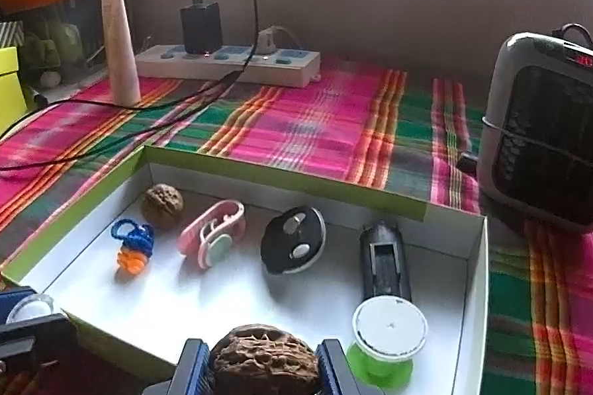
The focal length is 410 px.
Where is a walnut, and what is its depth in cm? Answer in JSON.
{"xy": [262, 370], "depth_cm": 10.2}
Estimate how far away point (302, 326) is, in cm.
20.9
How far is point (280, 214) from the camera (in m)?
0.250
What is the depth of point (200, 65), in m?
0.475
